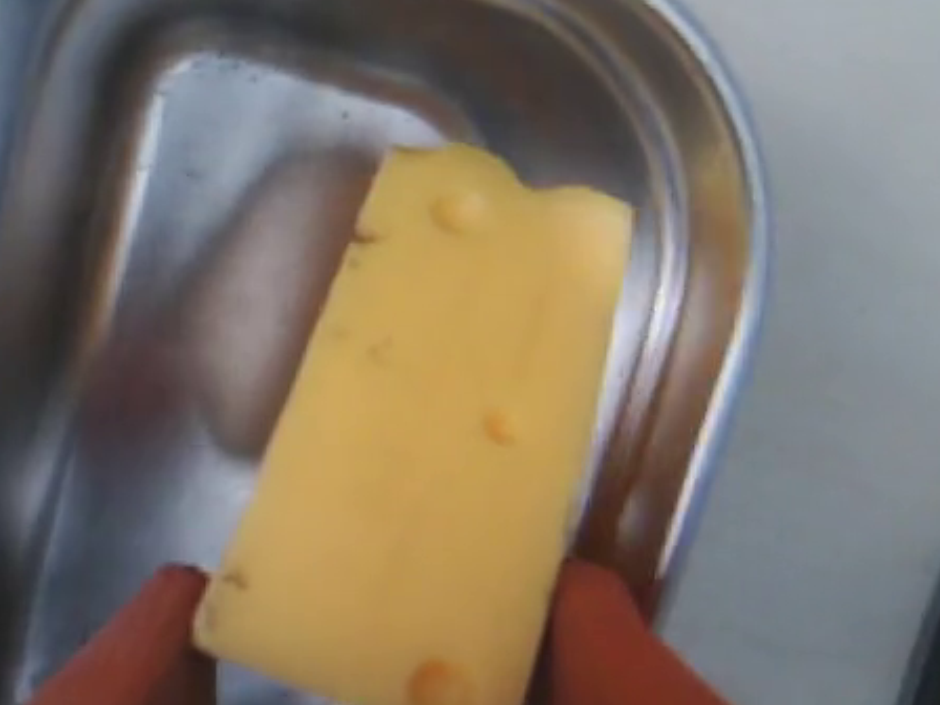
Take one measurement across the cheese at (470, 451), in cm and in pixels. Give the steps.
Physical size ~ 3.0 cm
Edge pixels: (296, 381), (576, 494)
Size in the image = sqrt((576 - 296)**2 + (494 - 381)**2) = 302 px
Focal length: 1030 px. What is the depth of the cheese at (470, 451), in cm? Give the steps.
Depth = focal length * physical size / size in the image = 1030 * 3.0 / 302 = 10.2 cm
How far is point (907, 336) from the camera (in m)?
0.194
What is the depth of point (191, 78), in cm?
16.1
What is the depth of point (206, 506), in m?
0.178
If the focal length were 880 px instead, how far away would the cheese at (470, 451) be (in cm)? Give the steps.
Depth = focal length * physical size / size in the image = 880 * 3.0 / 302 = 8.7 cm
